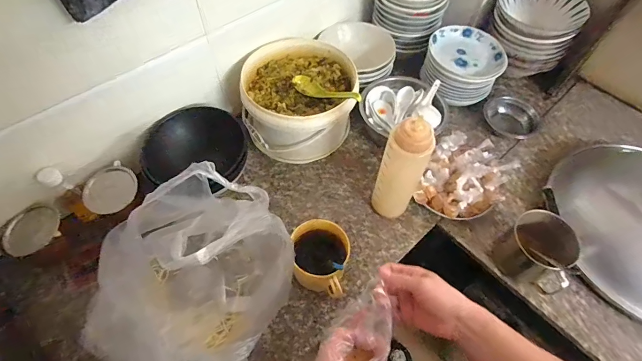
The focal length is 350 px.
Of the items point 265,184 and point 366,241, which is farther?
point 265,184

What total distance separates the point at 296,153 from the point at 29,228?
49.1 centimetres

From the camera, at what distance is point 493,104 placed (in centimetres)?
80.2

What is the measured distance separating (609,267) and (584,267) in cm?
3.7

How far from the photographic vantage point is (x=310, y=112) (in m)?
0.690

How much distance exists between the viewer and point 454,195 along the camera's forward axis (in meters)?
0.661

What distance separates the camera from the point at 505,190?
0.729 meters

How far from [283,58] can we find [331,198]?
12.59 inches

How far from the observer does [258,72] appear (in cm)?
75.2

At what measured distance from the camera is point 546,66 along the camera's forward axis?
81.5cm

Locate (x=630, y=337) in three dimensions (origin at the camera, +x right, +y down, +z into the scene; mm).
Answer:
(526, 267, 592)

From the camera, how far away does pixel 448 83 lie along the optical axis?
31.56 inches

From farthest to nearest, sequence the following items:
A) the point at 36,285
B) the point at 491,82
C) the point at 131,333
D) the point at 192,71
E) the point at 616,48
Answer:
the point at 616,48, the point at 192,71, the point at 491,82, the point at 36,285, the point at 131,333

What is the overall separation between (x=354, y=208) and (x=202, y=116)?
1.144ft

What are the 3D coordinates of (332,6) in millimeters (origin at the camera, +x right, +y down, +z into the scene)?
(29, -453, 906)

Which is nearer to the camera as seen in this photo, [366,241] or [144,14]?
[366,241]

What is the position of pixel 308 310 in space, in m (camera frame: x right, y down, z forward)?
(-0.021, 0.223, 0.598)

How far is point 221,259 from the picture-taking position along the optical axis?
63.5 cm

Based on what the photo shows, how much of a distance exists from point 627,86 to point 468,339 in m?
1.173

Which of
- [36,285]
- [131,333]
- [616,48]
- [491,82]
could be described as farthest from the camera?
[616,48]

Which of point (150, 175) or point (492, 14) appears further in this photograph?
point (492, 14)

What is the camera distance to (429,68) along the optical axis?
2.682 ft

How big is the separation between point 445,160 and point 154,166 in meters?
0.544
